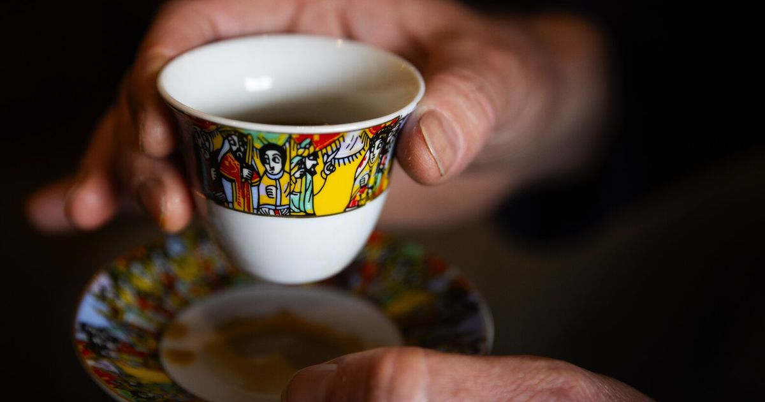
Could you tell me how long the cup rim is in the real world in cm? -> 6.1
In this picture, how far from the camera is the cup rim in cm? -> 18.6
